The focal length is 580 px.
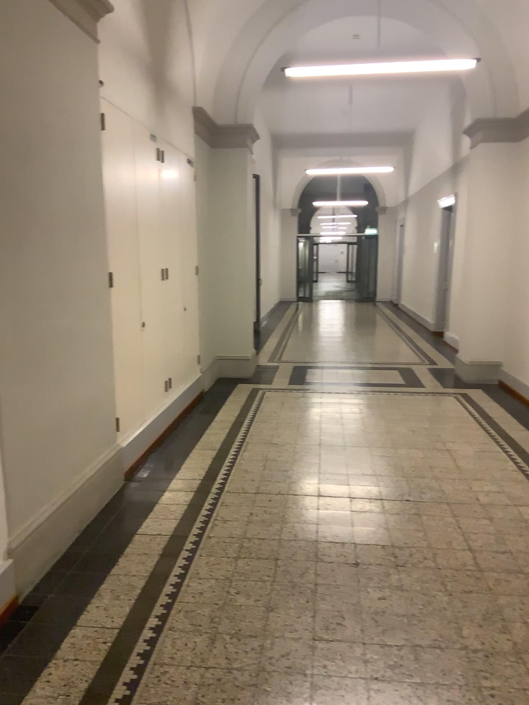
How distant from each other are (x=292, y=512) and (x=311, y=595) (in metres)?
0.86

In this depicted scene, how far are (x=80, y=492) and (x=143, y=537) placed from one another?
43 cm

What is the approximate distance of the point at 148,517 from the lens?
11.2ft

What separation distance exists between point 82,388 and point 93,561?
945 millimetres

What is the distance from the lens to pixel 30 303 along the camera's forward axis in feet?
8.82

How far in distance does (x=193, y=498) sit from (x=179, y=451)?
0.88 m

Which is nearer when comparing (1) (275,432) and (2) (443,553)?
(2) (443,553)

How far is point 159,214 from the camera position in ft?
15.7

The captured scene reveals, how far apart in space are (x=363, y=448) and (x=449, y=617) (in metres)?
2.11

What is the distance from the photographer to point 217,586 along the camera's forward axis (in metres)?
2.71

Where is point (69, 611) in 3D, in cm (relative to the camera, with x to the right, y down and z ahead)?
(-84, 115, 252)

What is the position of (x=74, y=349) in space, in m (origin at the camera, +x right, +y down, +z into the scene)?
(-1.03, 0.03, 3.19)

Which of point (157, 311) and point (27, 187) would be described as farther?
point (157, 311)

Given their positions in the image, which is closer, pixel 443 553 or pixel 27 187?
pixel 27 187

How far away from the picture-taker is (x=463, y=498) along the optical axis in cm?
367

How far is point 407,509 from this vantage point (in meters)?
3.52

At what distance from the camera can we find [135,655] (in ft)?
7.42

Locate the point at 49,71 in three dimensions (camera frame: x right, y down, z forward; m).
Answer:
(-1.03, -1.32, 2.82)

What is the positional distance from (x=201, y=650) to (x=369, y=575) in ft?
3.00

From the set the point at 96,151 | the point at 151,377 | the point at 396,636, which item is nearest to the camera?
the point at 396,636

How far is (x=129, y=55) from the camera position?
13.3 ft

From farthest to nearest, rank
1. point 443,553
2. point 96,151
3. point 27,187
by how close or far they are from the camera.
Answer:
point 96,151
point 443,553
point 27,187

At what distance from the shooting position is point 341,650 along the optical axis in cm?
228
